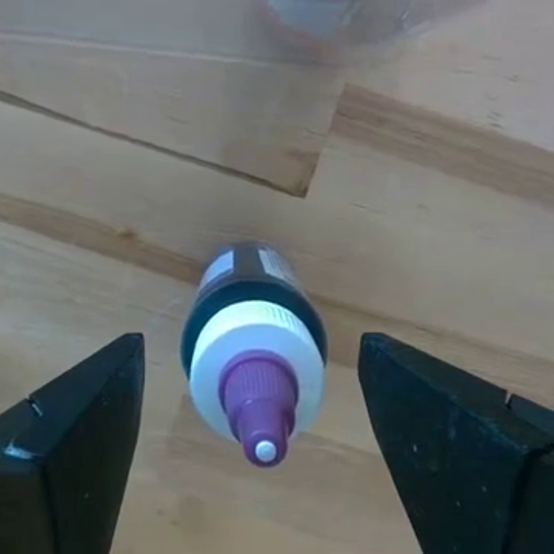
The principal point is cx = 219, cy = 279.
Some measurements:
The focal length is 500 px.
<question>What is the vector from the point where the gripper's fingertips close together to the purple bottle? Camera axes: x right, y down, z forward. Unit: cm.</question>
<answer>(-0.4, -0.4, -1.5)</answer>
